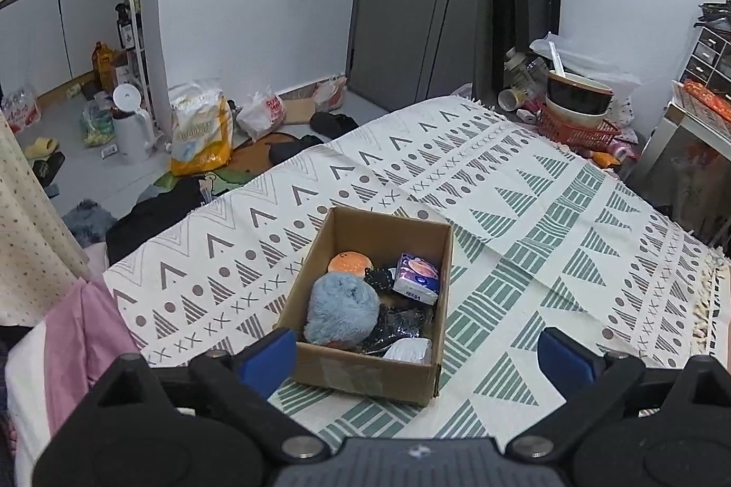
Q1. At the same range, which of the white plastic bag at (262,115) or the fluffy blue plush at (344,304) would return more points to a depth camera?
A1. the white plastic bag

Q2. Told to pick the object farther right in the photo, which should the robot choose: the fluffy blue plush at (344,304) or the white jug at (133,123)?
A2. the fluffy blue plush

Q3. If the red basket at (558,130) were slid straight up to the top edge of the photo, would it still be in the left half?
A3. no

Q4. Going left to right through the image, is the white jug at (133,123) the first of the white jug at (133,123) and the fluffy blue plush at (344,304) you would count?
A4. yes

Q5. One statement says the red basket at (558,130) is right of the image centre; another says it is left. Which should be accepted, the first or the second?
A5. the first

